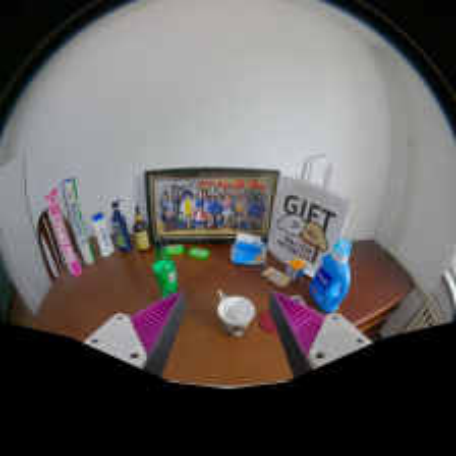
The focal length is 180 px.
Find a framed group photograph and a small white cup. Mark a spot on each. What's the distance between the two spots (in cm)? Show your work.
Framed group photograph: at (212, 204), depth ≈ 80.8 cm
Small white cup: at (237, 312), depth ≈ 45.4 cm
Gap in the image plane ≈ 35.3 cm
Depth gap = 80.8 - 45.4 = 35.4 cm
Total distance = √(gap in the image plane² + depth gap²) = √(35.3² + 35.4²) = 50.0 cm
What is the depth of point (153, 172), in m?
0.711
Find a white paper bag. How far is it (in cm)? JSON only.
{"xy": [310, 216], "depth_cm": 59.8}
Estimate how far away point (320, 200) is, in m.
0.550
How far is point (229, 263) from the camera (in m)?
0.729
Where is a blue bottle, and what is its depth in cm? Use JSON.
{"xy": [332, 279], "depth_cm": 46.0}
